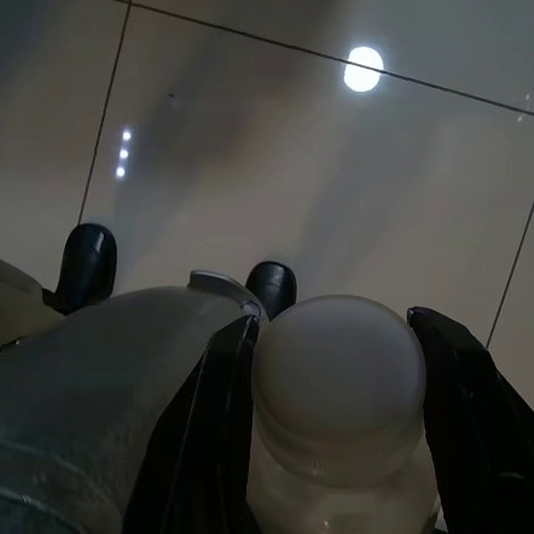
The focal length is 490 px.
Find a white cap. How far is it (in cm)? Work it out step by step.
Location: (338, 373)
Edge pixels: (338, 296), (338, 483)
Span in pixels = 483 - 296 = 187 px
Actual span ≈ 3.7 cm
Depth = focal length · actual span / span in pixels = 490 · 3.7 / 187 = 9.7 cm
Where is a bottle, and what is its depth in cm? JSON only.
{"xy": [338, 462], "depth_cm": 9.0}
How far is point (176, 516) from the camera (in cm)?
6.7
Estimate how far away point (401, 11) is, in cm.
60.1
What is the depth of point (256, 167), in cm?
61.5
